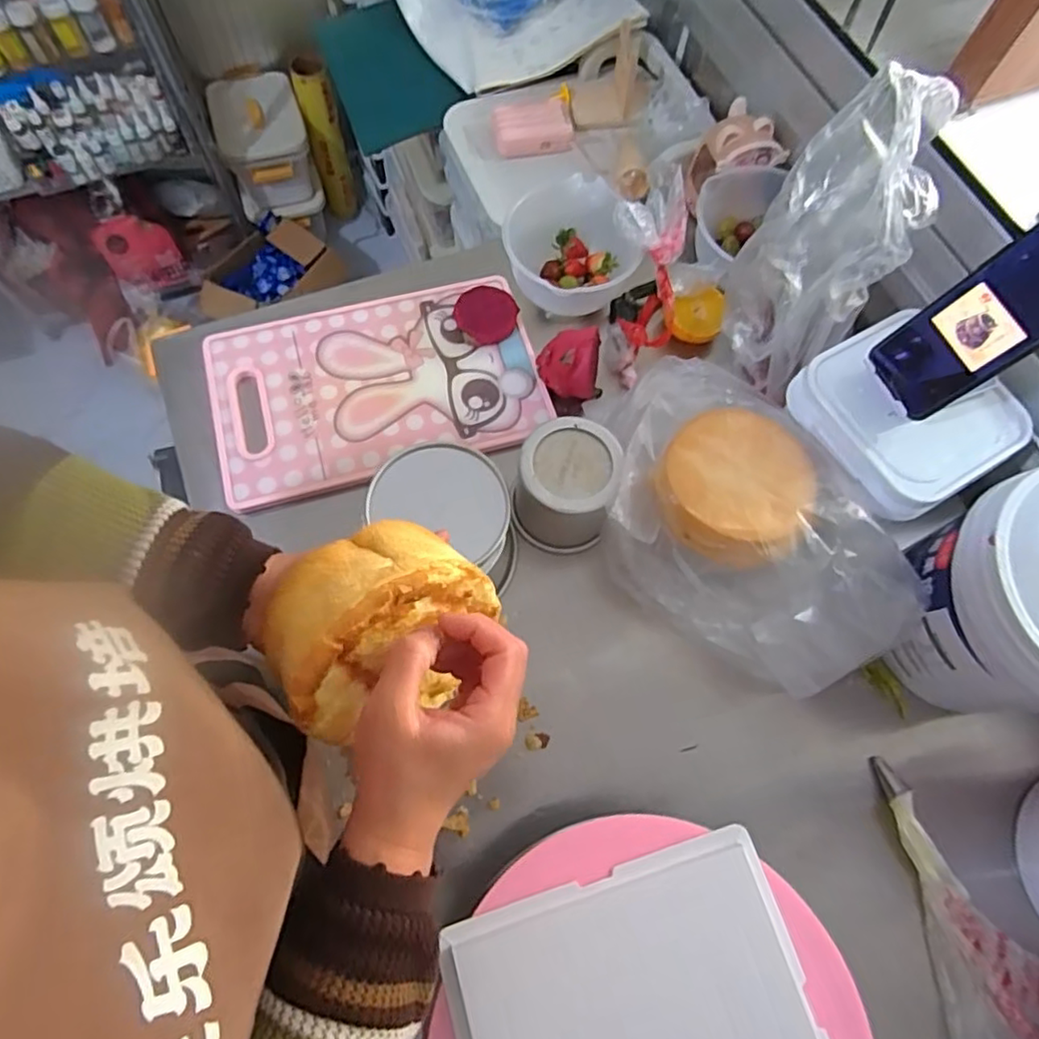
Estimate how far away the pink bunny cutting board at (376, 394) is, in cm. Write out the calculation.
Edges: (213, 430), (532, 350)
Actual span ≈ 37.0 cm
Span in pixels = √((532 − 213)² + (430 − 350)²) = 329 px
Focal length ≈ 630 px
Distance = focal length × actual span / span in pixels = 630 × 37.0 / 329 = 70.9 cm
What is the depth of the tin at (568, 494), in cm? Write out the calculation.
Edges: (568, 416), (568, 554)
Actual span ≈ 13.6 cm
Span in pixels = 554 − 416 = 138 px
Distance = focal length × actual span / span in pixels = 630 × 13.6 / 138 = 62.1 cm
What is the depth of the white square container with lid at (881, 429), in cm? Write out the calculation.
Edges: (846, 339), (970, 484)
Actual span ≈ 17.8 cm
Span in pixels = √((970 − 846)² + (484 − 339)²) = 191 px
Distance = focal length × actual span / span in pixels = 630 × 17.8 / 191 = 58.7 cm
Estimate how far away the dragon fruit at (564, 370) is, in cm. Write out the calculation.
Edges: (568, 328), (568, 415)
Actual span ≈ 9.5 cm
Span in pixels = 415 − 328 = 87 px
Distance = focal length × actual span / span in pixels = 630 × 9.5 / 87 = 68.8 cm
